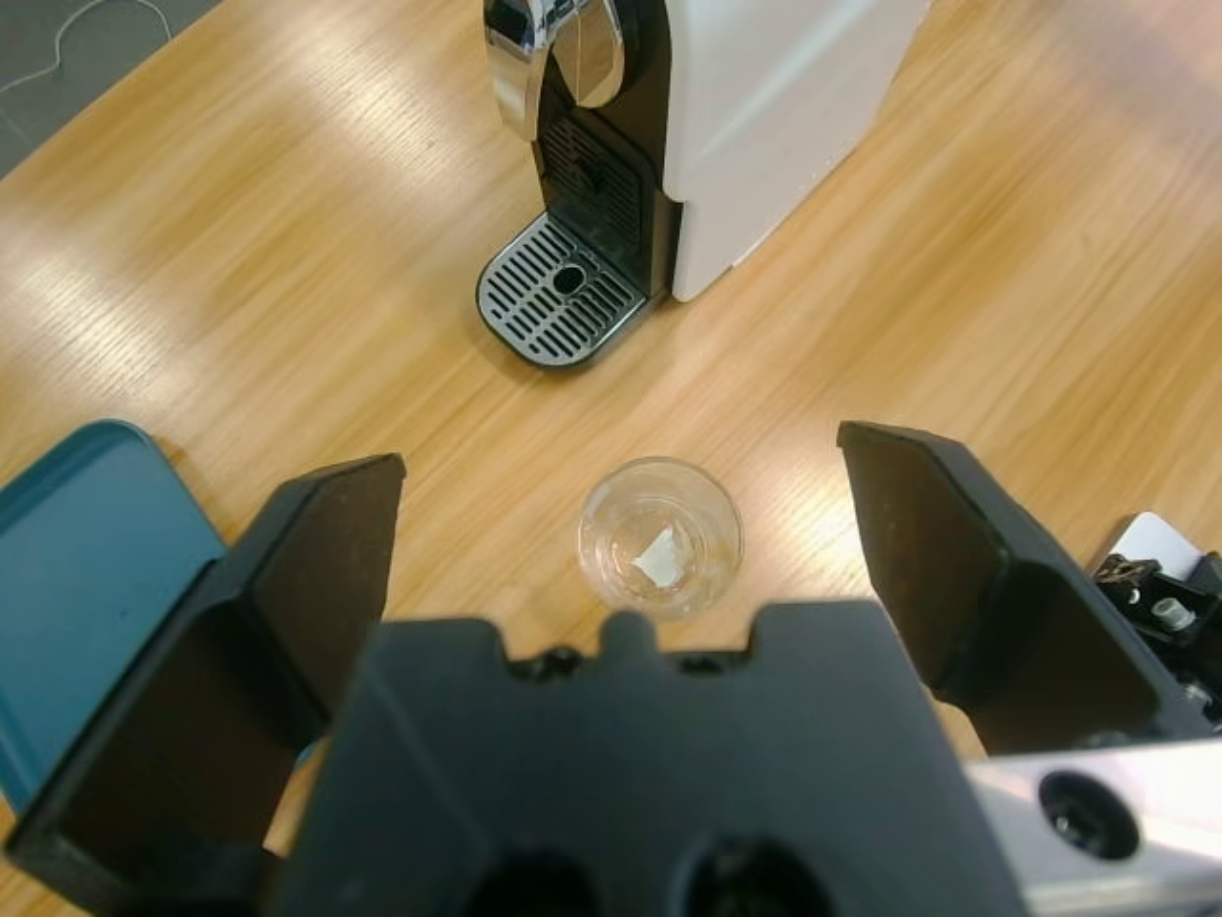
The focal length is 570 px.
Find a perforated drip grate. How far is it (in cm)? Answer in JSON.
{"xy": [554, 297], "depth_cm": 32.6}
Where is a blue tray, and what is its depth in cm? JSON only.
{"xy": [104, 533], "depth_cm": 32.5}
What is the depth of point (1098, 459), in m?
0.330
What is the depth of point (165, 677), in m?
0.064
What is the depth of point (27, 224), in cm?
36.8
